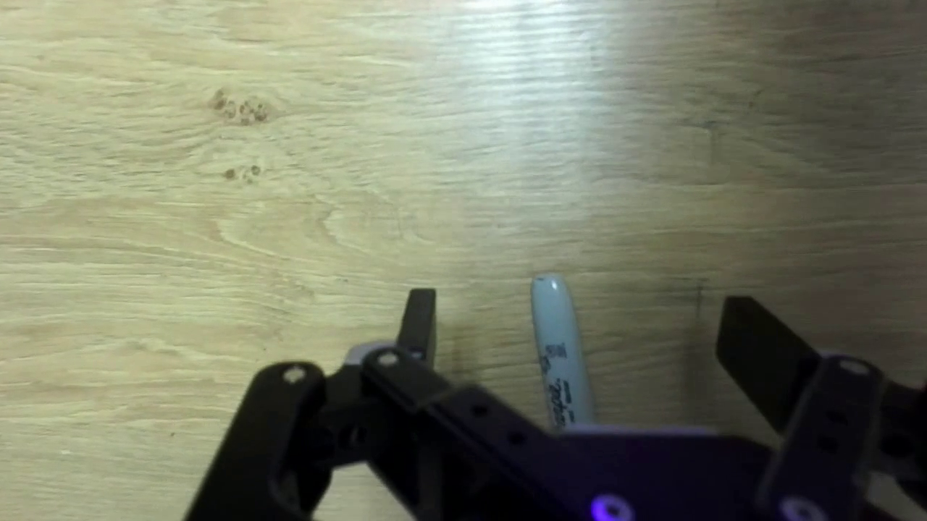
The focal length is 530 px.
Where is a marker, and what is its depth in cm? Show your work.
Location: (571, 407)
Edges: (544, 274), (574, 424)
Span in the image = √((574 − 544)² + (424 − 274)²) = 153 px
Real span ≈ 6.0 cm
Depth = focal length × real span / span in the image = 530 × 6.0 / 153 = 20.8 cm
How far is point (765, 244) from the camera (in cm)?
20.5
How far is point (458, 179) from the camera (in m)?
0.216
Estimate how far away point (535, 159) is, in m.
0.211
